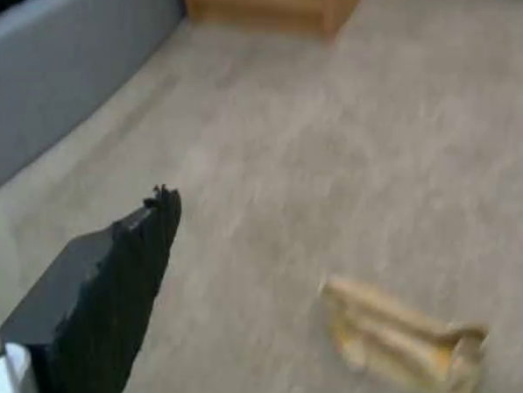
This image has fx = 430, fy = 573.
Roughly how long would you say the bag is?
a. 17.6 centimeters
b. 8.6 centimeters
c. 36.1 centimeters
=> a
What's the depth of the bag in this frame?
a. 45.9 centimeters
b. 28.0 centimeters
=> a
